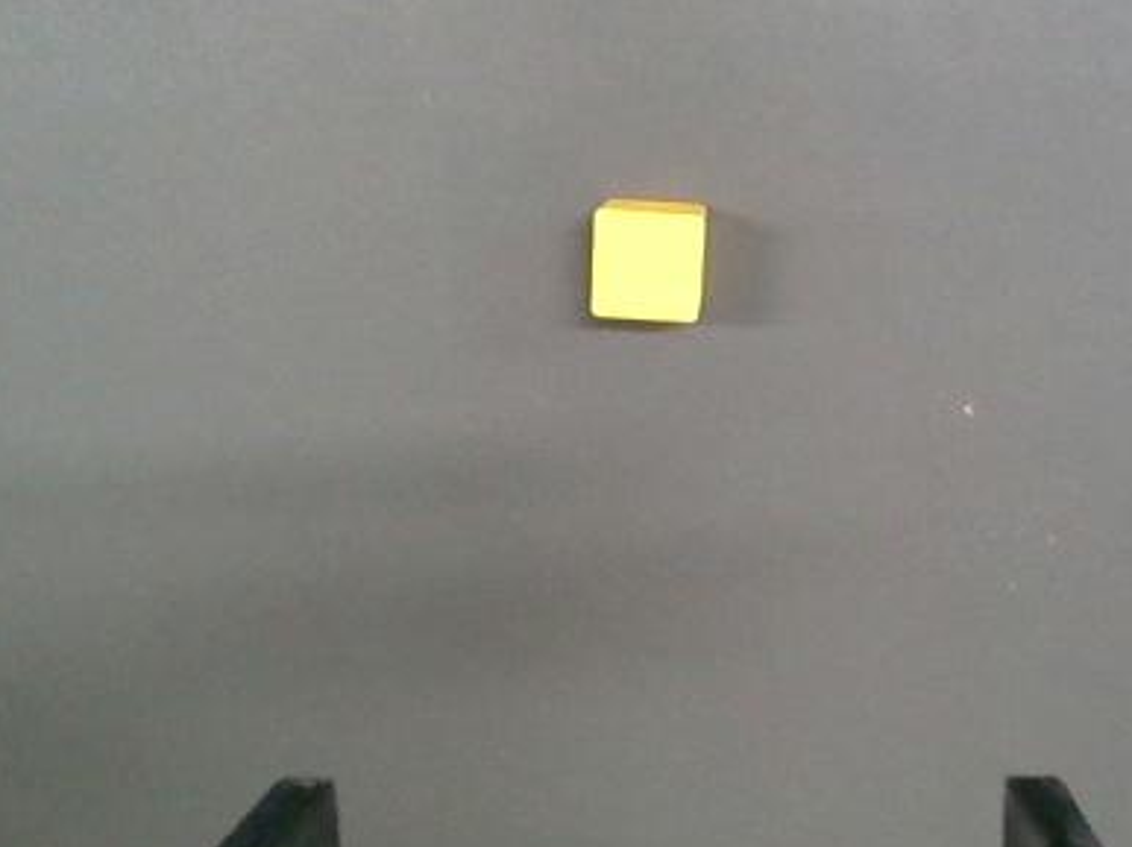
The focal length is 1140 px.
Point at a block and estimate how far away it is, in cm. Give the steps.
Position in the image: (646, 238)
Opposite edges: (645, 319), (651, 199)
Size in the image = √((651 - 645)² + (319 - 199)²) = 120 px
True size ≈ 5.5 cm
Distance = focal length · true size / size in the image = 1140 · 5.5 / 120 = 52.2 cm
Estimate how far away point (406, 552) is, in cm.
61.2
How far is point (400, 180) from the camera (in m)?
0.56
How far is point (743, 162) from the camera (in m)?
0.56
